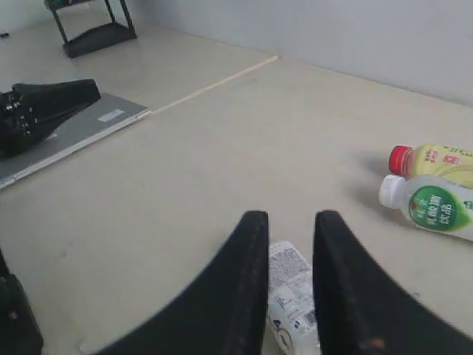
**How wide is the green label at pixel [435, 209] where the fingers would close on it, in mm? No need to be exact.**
Approx. 48 millimeters

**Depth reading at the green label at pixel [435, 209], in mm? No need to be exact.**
Approx. 513 millimeters

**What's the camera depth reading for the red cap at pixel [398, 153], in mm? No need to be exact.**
Approx. 625 millimeters

